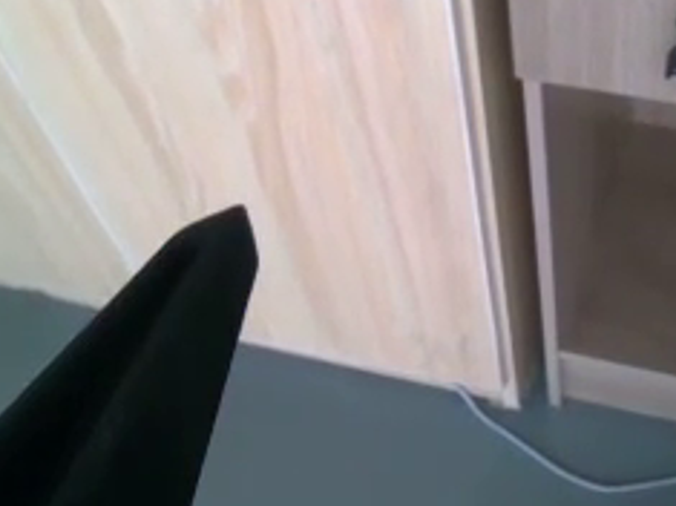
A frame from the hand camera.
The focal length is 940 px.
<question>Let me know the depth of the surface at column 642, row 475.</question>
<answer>99.5cm</answer>
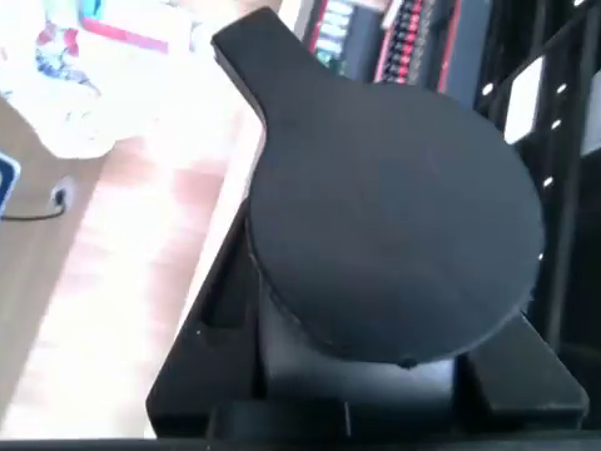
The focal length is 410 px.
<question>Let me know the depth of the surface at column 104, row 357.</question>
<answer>59.4cm</answer>
